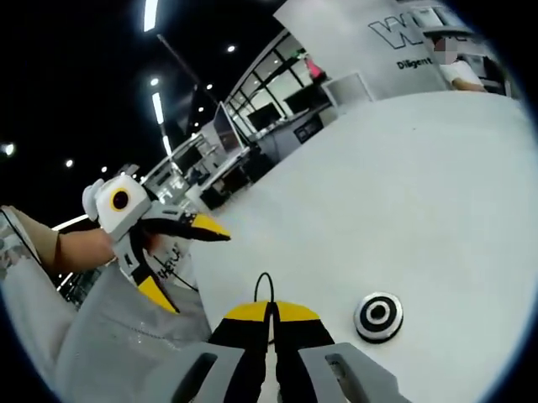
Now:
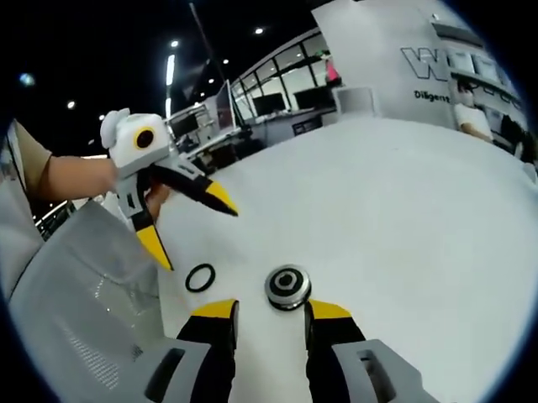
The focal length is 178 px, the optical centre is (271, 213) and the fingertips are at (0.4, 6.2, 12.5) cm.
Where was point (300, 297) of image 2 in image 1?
[395, 325]
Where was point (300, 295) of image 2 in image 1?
[396, 325]
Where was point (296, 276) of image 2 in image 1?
[388, 305]
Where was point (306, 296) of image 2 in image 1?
[399, 321]
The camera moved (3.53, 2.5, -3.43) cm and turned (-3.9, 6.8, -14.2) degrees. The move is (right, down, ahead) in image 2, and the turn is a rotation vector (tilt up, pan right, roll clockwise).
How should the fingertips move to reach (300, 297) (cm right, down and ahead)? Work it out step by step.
In image 1: (395, 325)
Lens distortion: too large to triangulate
Depth ~ 13.9 cm
Right of the camera ~ 2.5 cm
Down from the camera ~ 7.2 cm
From the fingertips = (right, down, depth) - fingertips = (2.5, 7.2, 13.9) - (0.4, 6.2, 12.5) = (2.1, 1.0, 1.4) cm
If I closed now, would that point be between the fingertips? maybe
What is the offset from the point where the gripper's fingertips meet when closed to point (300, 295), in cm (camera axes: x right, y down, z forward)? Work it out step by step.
In image 1: (396, 325)
Lens distortion: too large to triangulate
Depth ~ 13.9 cm
Right of the camera ~ 2.5 cm
Down from the camera ~ 7.0 cm
From the fingertips = (right, down, depth) - fingertips = (2.5, 7.0, 13.9) - (0.4, 6.2, 12.5) = (2.1, 0.8, 1.4) cm
If I closed now, would that point be between the fingertips? maybe
